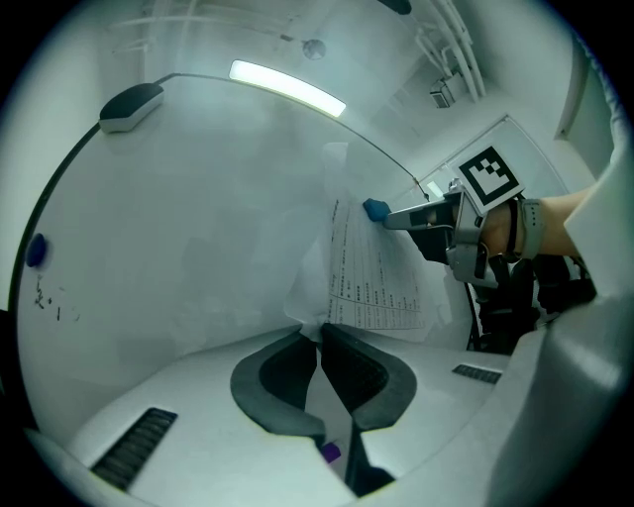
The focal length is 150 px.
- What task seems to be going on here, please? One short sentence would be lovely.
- Someone seems to be using hand-held grippers to handle a printed sheet against a whiteboard.
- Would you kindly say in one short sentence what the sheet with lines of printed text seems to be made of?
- It seems to be made of paper.
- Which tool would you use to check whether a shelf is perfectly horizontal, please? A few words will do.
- A spirit level
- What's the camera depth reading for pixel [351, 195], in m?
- The camera is 0.239 m from pixel [351, 195].
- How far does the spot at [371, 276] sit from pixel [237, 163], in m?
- About 0.218 m apart.
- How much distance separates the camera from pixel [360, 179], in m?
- Close to 0.288 m.
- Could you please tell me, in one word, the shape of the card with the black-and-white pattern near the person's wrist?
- Square
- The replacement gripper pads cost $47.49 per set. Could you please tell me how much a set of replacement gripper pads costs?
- $47.49 per set
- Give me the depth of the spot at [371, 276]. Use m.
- About 0.190 m from the camera.
